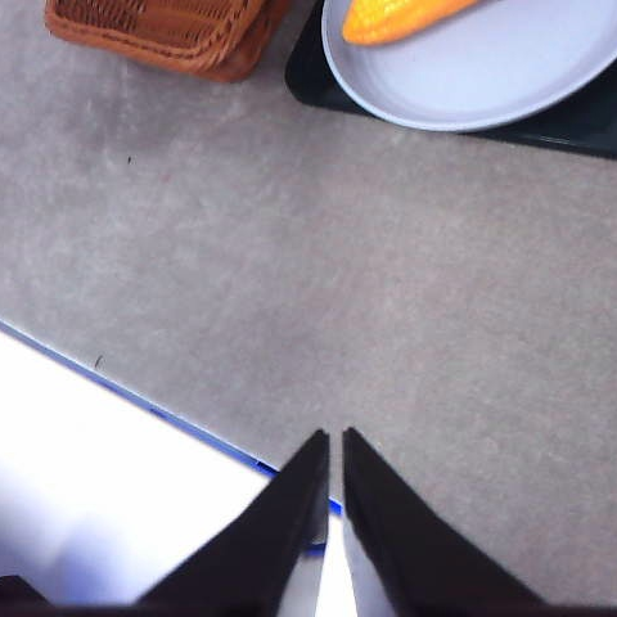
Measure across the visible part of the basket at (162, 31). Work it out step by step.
Actual size ≈ 14.4 cm
Edge pixels: (67, 41), (268, 41)
Size in pixels = 268 − 67 = 201 px
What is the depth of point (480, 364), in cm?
30.3
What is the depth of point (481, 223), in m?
0.326
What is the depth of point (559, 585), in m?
0.261
